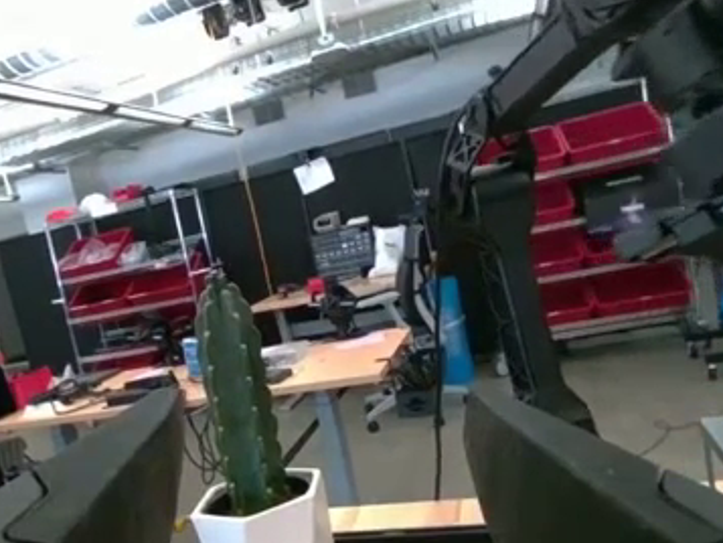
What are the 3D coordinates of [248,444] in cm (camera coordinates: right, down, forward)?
(-11.5, 17.5, 64.4)

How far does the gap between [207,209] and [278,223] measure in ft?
1.913

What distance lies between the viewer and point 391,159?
492.3 cm

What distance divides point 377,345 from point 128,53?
3.423 m

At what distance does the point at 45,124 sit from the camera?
5010 mm

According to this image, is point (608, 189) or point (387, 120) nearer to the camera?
point (608, 189)

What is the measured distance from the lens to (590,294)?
4.247 metres

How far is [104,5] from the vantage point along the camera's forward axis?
4013mm

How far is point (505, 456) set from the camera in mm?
94

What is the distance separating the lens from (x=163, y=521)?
0.088 meters

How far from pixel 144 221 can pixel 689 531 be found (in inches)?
208.46

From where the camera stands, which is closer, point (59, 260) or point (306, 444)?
point (306, 444)

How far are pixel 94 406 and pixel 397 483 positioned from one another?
1.462 meters

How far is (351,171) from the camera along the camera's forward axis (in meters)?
4.955

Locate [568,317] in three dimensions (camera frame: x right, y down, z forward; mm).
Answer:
(1252, 289, 4250)

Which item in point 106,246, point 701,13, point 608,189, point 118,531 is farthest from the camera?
point 106,246

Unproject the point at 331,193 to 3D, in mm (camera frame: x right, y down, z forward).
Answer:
(-246, -579, 4964)

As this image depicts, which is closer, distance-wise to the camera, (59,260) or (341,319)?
(341,319)

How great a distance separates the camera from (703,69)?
1.452 feet

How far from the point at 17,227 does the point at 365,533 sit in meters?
5.263

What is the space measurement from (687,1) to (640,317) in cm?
401.4

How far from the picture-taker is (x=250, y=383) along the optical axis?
64.4cm

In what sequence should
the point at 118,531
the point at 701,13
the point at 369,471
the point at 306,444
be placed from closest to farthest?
the point at 118,531 < the point at 701,13 < the point at 369,471 < the point at 306,444
